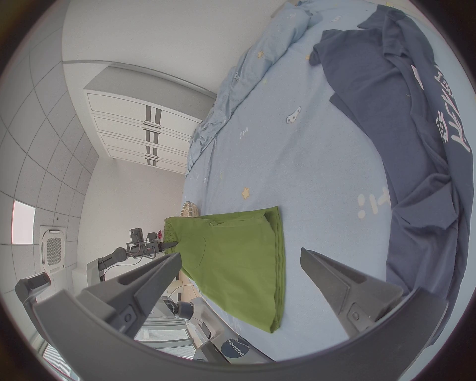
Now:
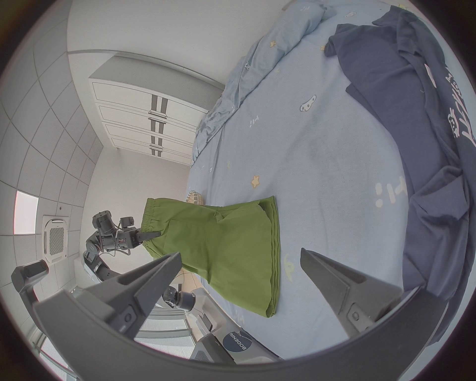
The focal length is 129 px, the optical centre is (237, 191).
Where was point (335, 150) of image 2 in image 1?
[320, 162]
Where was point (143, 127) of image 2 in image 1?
[138, 137]
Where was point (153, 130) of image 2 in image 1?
[147, 140]
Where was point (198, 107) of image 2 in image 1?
[192, 117]
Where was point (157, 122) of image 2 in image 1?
[151, 132]
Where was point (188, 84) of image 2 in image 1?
[182, 94]
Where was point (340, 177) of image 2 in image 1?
[324, 189]
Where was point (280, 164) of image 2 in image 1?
[268, 176]
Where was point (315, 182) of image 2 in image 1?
[301, 194]
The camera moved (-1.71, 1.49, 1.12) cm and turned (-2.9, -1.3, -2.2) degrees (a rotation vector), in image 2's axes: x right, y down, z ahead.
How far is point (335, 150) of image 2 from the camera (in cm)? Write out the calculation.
In image 1: (320, 162)
Lens distortion: too large to triangulate
Depth by eye ≈ 18.1 cm
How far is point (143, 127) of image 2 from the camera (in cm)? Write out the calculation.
In image 1: (138, 137)
Lens distortion: too large to triangulate
Depth by eye ≈ 146.5 cm
